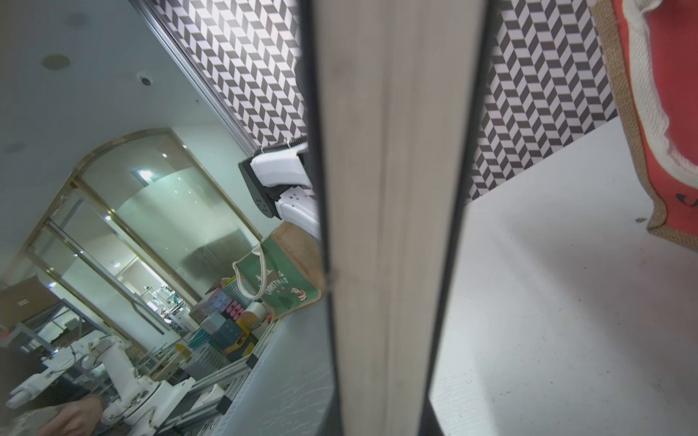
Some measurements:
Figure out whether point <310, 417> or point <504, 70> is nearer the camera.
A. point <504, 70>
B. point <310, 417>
B

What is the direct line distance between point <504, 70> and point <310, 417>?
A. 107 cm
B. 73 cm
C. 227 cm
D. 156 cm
B

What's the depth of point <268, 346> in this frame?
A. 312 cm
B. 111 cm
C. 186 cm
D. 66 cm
D

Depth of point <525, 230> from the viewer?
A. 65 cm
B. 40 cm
B

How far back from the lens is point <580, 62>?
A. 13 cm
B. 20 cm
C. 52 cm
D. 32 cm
C

